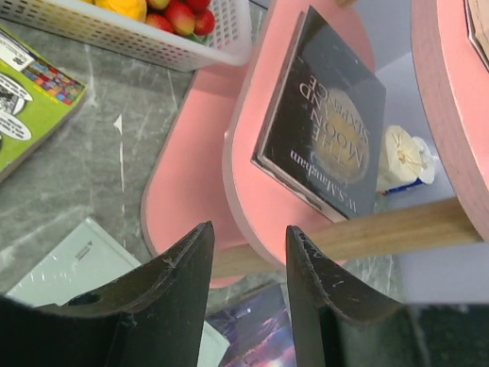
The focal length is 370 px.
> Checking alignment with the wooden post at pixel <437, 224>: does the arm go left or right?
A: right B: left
A
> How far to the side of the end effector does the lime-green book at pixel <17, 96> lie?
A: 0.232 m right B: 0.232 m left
B
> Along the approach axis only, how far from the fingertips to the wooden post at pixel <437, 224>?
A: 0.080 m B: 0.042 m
B
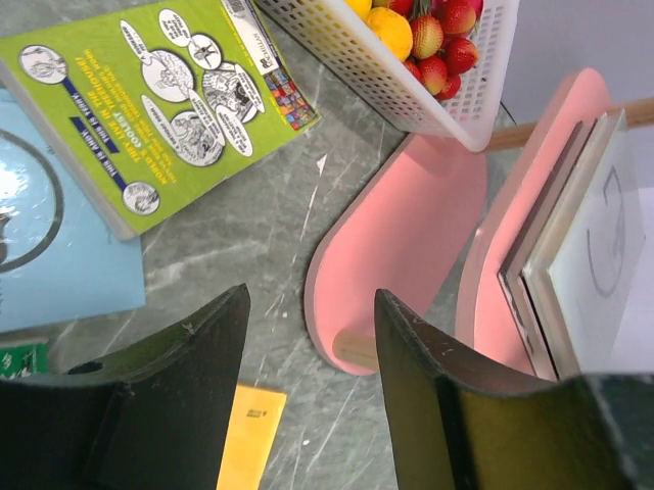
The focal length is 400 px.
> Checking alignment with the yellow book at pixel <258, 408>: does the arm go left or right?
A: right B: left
B
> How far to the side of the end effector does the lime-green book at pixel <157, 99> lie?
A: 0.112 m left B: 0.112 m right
A
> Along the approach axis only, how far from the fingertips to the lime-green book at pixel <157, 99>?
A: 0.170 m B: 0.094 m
A
